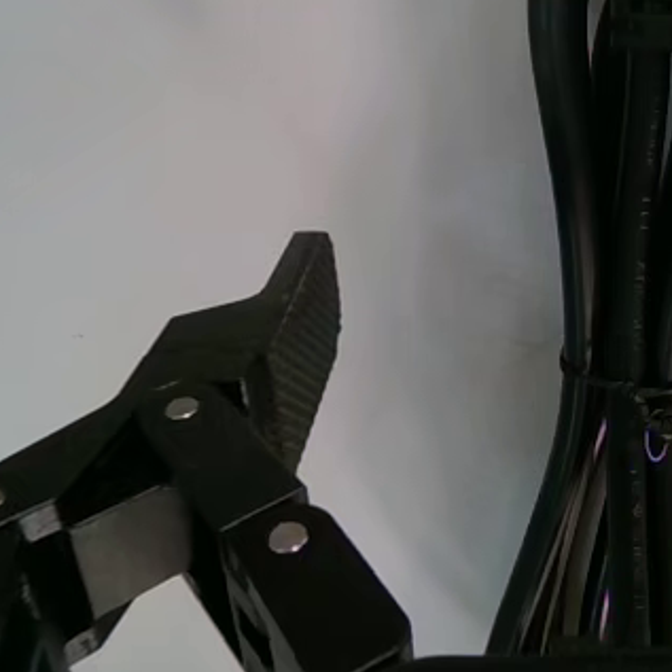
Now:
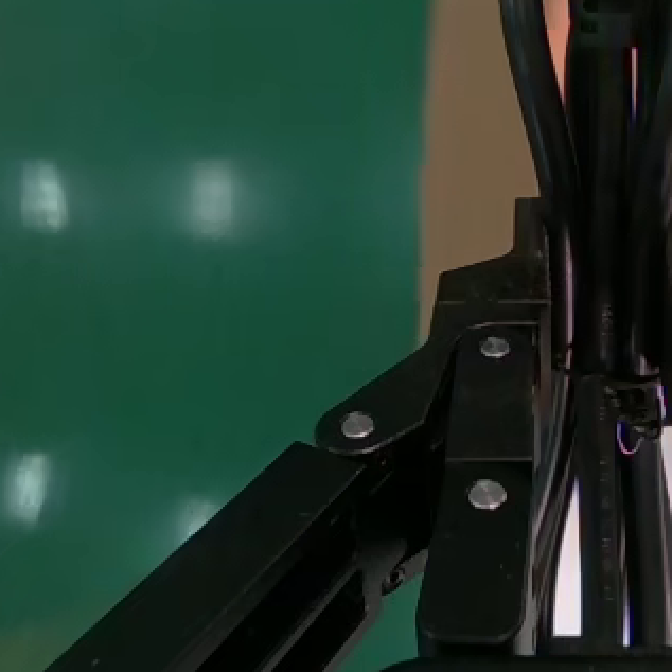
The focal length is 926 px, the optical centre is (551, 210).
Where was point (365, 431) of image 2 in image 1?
on the gripper
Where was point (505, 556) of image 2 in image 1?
on the gripper
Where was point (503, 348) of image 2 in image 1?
on the gripper
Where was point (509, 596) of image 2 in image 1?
on the gripper
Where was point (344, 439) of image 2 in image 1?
on the gripper
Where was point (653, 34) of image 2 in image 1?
moved
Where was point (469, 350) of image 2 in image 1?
on the gripper
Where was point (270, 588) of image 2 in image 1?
on the gripper
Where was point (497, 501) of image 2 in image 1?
on the gripper
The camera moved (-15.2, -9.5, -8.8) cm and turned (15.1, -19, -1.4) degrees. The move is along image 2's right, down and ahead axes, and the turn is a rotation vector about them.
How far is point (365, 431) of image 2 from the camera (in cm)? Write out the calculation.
Match in image 1: it moves with the camera, so can't triangulate
Depth by eye ≈ 10.5 cm
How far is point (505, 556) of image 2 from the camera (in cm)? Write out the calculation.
Match in image 1: it moves with the camera, so can't triangulate
Depth by eye ≈ 8.4 cm
